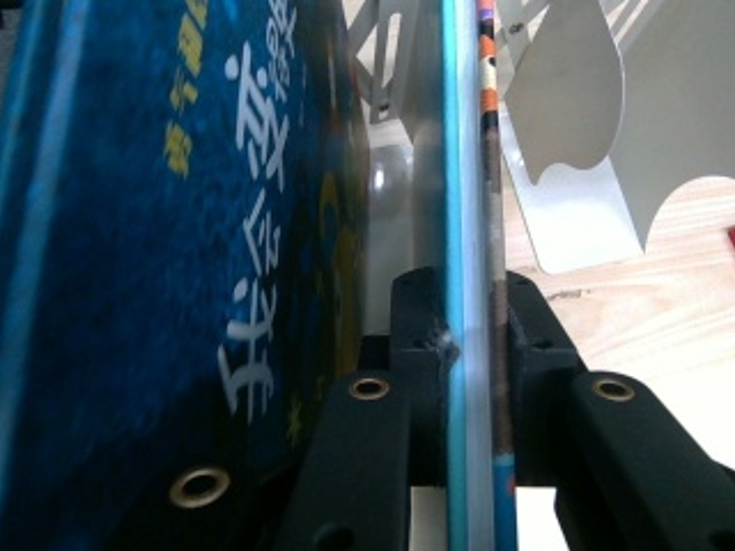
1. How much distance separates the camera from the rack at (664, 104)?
30.9 centimetres
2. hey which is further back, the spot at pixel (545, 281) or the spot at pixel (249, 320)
The spot at pixel (545, 281)
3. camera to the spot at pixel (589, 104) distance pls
26.1 centimetres
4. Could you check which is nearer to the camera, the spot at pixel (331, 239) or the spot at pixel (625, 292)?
The spot at pixel (331, 239)
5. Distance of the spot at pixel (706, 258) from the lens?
36.4 centimetres
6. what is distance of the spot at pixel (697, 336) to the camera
34.7 centimetres
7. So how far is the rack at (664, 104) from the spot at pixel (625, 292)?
13.4 centimetres
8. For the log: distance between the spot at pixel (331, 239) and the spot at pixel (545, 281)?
20.6 centimetres
